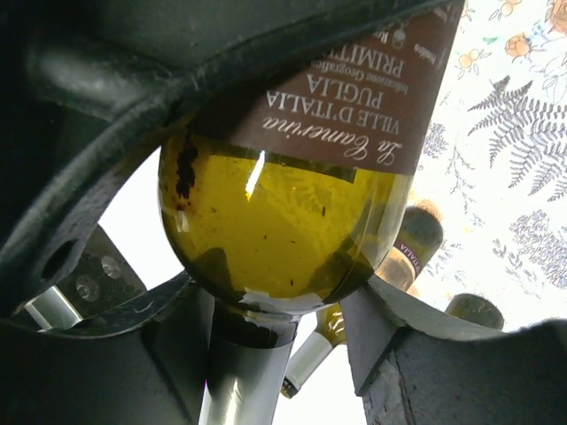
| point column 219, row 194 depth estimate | 82 millimeters |
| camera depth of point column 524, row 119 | 324 millimeters |
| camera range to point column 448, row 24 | 80 millimeters |
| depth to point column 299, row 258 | 86 millimeters |
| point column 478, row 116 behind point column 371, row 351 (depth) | 253 millimeters |
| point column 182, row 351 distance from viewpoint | 92 millimeters |
